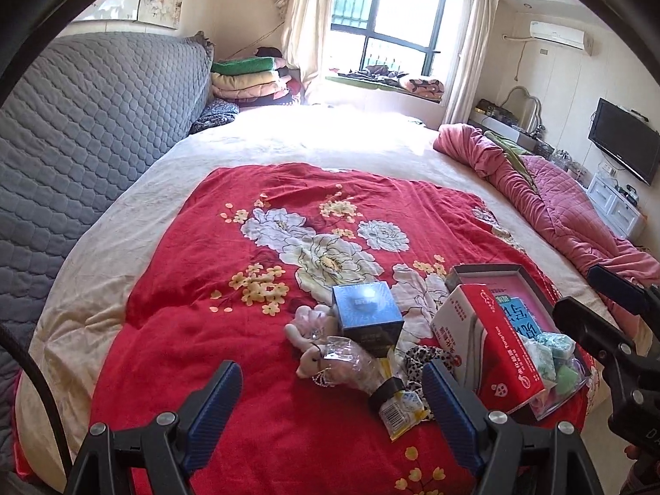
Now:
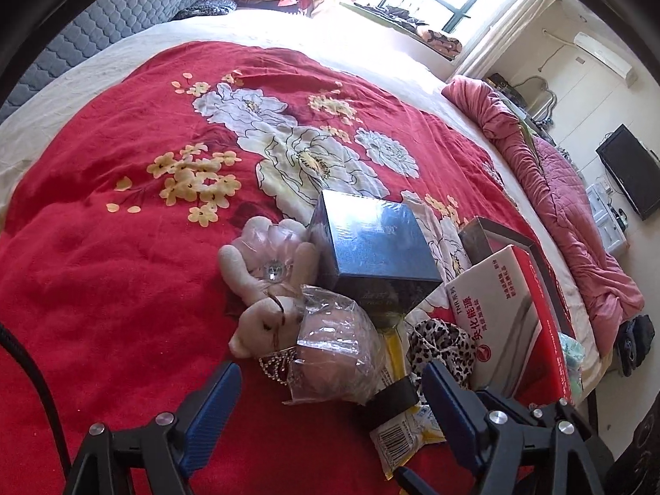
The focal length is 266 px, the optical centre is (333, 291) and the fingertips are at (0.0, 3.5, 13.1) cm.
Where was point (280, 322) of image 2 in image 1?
[319, 356]
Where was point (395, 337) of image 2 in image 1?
[387, 357]
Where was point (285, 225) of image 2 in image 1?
[317, 308]
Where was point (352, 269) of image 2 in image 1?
[350, 325]
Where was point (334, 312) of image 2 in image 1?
[340, 345]
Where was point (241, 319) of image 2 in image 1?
[301, 359]
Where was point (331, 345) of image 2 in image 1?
[340, 358]
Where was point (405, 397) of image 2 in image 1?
[393, 387]
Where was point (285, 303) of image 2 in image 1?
[321, 347]
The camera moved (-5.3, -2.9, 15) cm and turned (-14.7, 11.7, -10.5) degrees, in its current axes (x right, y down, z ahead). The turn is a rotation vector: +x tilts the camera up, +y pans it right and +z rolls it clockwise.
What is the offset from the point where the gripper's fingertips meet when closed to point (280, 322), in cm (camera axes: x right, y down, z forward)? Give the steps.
In image 1: (319, 356)
Lens distortion: small
With the camera's turn undone = (319, 356) rotated by (14.7, -11.7, 10.5) degrees = (259, 279)
Shift in y = 279 - 322 = -43 px
Pixels from centre = 279 - 291 = -12 px
Depth = (focal length * move down - pixels from centre * move ahead) / shift = (266 * (-2.9) - (-12) * 15) / (-43) = (-771.4 - (-180)) / (-43) = -591.4 / (-43) = 13.8 cm
Right of the camera = (x - centre x) * depth / focal length = (280 - 333) * 13.8 / 266 = -2.7 cm
Down from the camera = (y - centre y) * depth / focal length = (322 - 291) * 13.8 / 266 = 1.6 cm
Offset = (right, down, depth) - fingertips = (-2.7, 1.6, 13.8) - (0.0, 3.5, 13.1) = (-2.7, -1.9, 0.7) cm
If I closed now, would that point be between the fingertips? maybe
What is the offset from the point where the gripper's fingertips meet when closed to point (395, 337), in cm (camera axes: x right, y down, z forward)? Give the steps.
In image 1: (387, 357)
Lens distortion: small
With the camera's turn undone = (387, 357) rotated by (14.7, -11.7, 10.5) degrees = (325, 290)
Shift in x = 325 - 395 = -70 px
Pixels from centre = 325 - 333 = -8 px
Depth = (focal length * move right - pixels from centre * move ahead) / shift = (266 * (-5.3) - (-8) * 15) / (-70) = (-1409.8 - (-120)) / (-70) = -1289.8 / (-70) = 18.4 cm
Right of the camera: about 4.4 cm
Down from the camera: about 3.3 cm
Offset = (right, down, depth) - fingertips = (4.4, 3.3, 18.4) - (0.0, 3.5, 13.1) = (4.4, -0.2, 5.3) cm
If I closed now, would that point be between the fingertips? no
